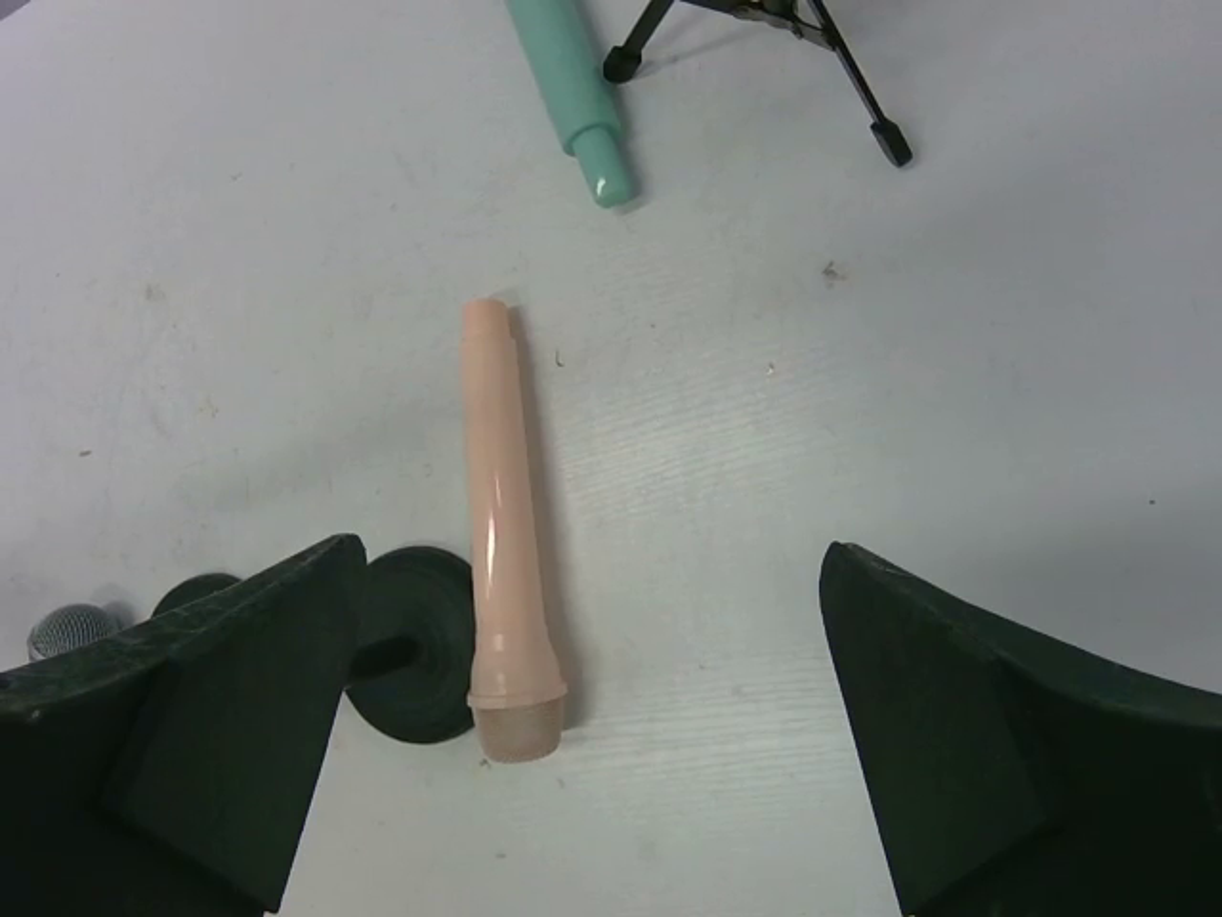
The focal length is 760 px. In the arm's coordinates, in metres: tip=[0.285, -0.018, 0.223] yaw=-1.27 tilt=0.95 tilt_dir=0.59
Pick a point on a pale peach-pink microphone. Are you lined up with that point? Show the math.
Pale peach-pink microphone: pixel (516, 698)
Spot straight below the gripper: (774, 508)
Error right in the picture ≈ -0.113 m
Error up in the picture ≈ -0.091 m
Picture right, in the arm's axes = (cos(yaw), sin(yaw)) = (cos(-1.27), sin(-1.27)) = (0.296, -0.955)
Picture up, in the arm's axes = (-sin(yaw), cos(yaw)) = (0.955, 0.296)
Move = error right × picture right + error up × picture up = -0.113 × (0.296, -0.955) + (-0.091) × (0.955, 0.296) = (-0.120, 0.081) m
Goal = tip + move = (0.285, -0.018) + (-0.120, 0.081) = (0.165, 0.063) m
Distance to move = √((-0.120)² + 0.081²) = 0.145 m
Lined up (within 0.02 m)? 0.145 ≥ 0.02, so no
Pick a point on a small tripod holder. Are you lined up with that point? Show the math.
Small tripod holder: pixel (621, 65)
Spot straight below the gripper: (774, 508)
Error right in the picture ≈ -0.073 m
Error up in the picture ≈ 0.221 m
Picture right, in the arm's axes = (cos(yaw), sin(yaw)) = (cos(-1.27), sin(-1.27)) = (0.296, -0.955)
Picture up, in the arm's axes = (-sin(yaw), cos(yaw)) = (0.955, 0.296)
Move = error right × picture right + error up × picture up = -0.073 × (0.296, -0.955) + 0.221 × (0.955, 0.296) = (0.189, 0.135) m
Goal = tip + move = (0.285, -0.018) + (0.189, 0.135) = (0.474, 0.117) m
Distance to move = √(0.189² + 0.135²) = 0.232 m
Lined up (within 0.02 m)? 0.232 ≥ 0.02, so no
